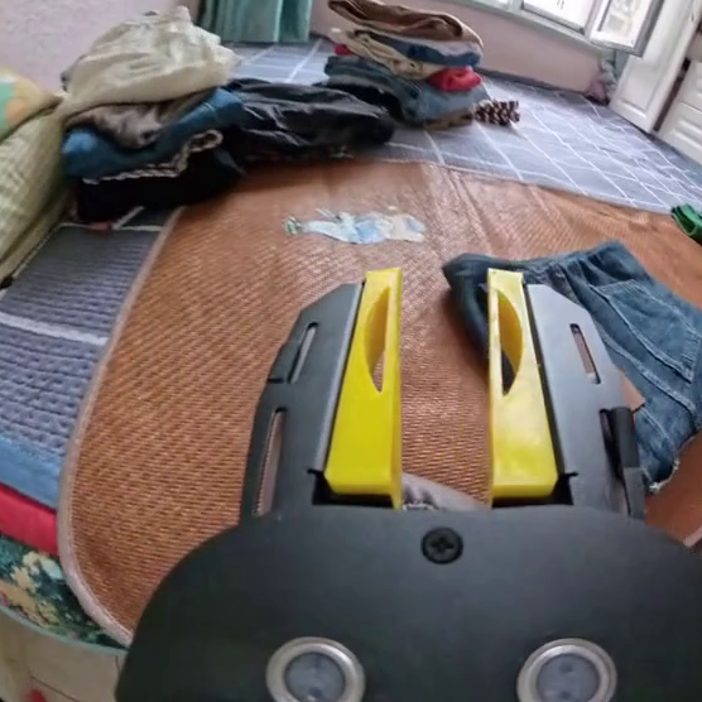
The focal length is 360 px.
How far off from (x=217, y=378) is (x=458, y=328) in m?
0.306

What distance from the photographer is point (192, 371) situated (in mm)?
392

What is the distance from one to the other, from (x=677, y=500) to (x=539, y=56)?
3.202m

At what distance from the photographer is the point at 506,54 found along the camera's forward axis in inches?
76.62

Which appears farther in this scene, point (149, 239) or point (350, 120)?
point (350, 120)

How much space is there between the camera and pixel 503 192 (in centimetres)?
75.7

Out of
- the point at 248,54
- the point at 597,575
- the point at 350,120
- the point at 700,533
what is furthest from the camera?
the point at 248,54

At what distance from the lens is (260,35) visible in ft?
5.497

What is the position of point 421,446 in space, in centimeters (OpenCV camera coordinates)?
(6.7, 9.8, 35.6)

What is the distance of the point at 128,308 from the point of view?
43.6cm

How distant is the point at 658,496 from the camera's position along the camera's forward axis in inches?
12.65

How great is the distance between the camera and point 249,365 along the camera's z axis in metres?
0.401

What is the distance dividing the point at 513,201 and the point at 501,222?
0.138 metres

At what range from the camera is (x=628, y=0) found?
128.9 cm

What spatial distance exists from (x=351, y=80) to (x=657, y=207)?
1.211m

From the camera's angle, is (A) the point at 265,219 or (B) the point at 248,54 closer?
(A) the point at 265,219

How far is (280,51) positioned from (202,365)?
7.001ft

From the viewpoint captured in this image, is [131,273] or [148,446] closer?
[148,446]

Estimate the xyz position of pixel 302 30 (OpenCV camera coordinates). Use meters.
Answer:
(-0.467, -2.017, 1.736)

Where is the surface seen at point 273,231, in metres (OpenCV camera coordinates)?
(-0.129, -0.182, 0.547)

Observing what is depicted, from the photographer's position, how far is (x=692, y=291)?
1.907 feet

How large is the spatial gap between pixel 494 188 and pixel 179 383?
785 mm

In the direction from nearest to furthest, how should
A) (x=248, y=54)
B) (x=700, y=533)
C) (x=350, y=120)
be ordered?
(x=700, y=533) → (x=350, y=120) → (x=248, y=54)
